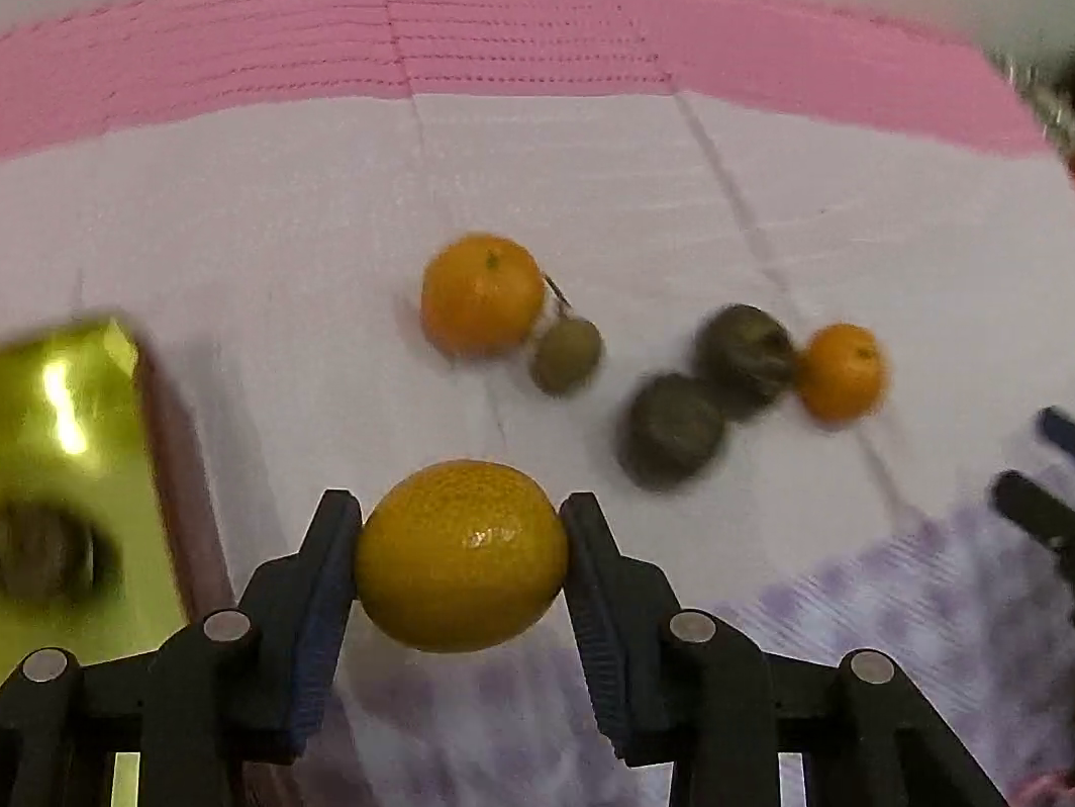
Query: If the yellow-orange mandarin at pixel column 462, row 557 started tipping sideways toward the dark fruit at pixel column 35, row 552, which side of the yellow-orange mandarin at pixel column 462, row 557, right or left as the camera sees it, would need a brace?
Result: left
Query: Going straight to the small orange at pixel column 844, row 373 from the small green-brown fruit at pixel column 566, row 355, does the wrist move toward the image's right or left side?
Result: right
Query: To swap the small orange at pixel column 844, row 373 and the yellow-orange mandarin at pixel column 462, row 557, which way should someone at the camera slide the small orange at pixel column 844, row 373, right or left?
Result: left
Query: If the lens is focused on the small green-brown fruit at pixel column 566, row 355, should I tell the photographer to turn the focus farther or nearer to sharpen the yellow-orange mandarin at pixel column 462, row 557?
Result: nearer
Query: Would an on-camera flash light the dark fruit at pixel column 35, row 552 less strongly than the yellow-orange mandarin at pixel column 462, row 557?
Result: yes
